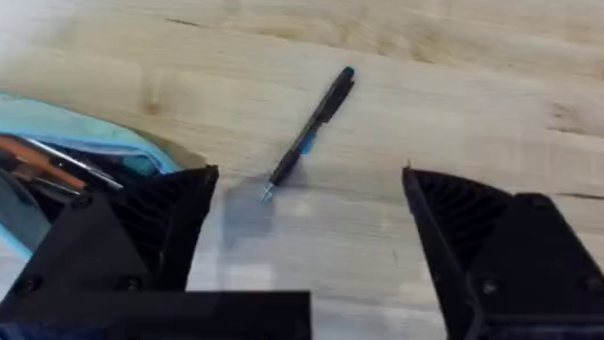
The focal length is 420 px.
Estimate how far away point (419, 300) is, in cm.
36.5
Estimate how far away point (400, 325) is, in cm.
36.1
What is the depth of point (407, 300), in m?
0.364
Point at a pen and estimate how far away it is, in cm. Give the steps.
Location: (341, 86)
Endpoints: (263, 202), (352, 70)
Apparent size = √((352 − 263)² + (202 − 70)²) = 159 px
Physical size ≈ 14.4 cm
Depth = focal length × physical size / apparent size = 420 × 14.4 / 159 = 38.0 cm
